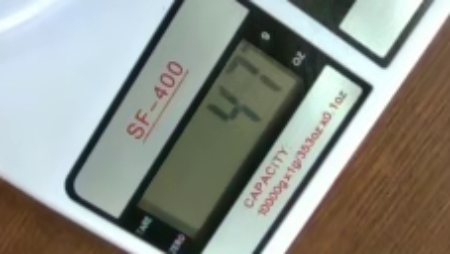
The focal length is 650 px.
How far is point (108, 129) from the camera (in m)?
0.17
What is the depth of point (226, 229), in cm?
17.9
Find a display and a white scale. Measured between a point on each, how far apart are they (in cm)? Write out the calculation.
Display: pixel (256, 86), depth ≈ 16.9 cm
White scale: pixel (163, 64), depth ≈ 16.5 cm
Offset across the image ≈ 2.5 cm
Depth offset = 16.9 - 16.5 = 0.4 cm
Distance = √(offset across the image² + depth offset²) = √(2.5² + 0.4²) = 2.5 cm
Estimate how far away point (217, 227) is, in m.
0.18
